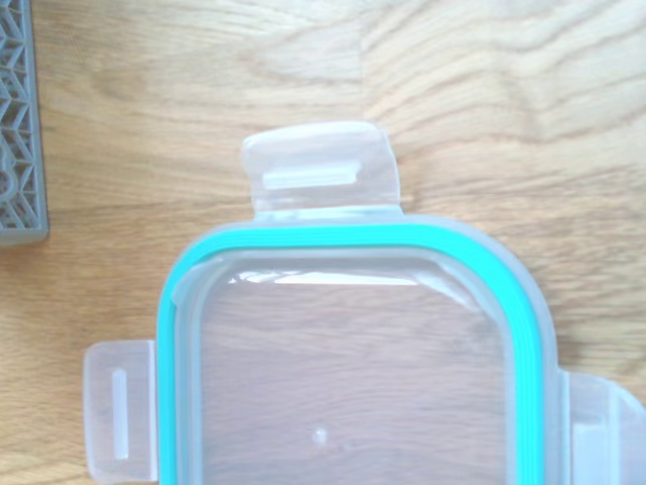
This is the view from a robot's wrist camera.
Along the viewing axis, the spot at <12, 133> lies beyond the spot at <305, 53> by 0.047 m.
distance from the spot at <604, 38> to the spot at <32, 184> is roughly 0.207 m
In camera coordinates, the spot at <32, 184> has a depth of 0.240 m.
